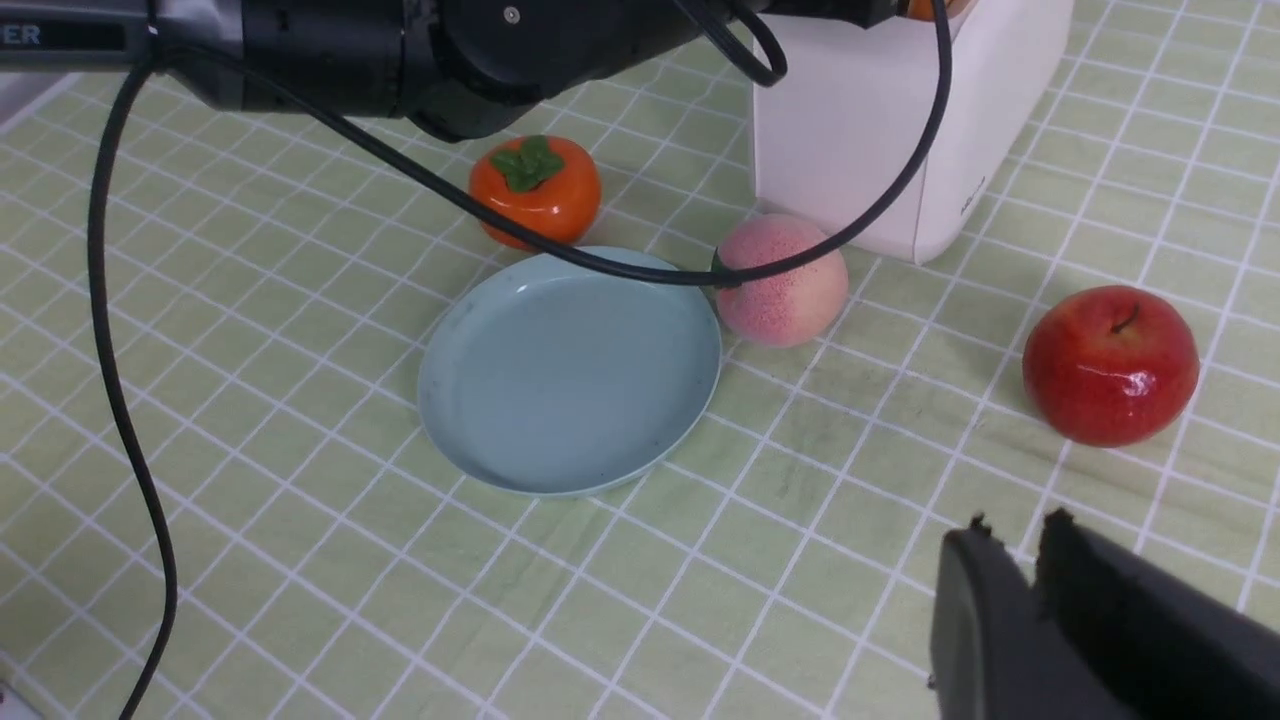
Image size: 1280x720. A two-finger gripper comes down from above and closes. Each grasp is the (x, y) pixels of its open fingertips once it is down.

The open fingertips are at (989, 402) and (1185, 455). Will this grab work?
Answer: No

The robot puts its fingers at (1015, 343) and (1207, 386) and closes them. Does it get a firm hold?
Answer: Yes

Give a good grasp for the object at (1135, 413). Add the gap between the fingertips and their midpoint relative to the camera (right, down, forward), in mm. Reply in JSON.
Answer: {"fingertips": [[1015, 341], [1204, 398]], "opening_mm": 90, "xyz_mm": [226, -4, 460]}

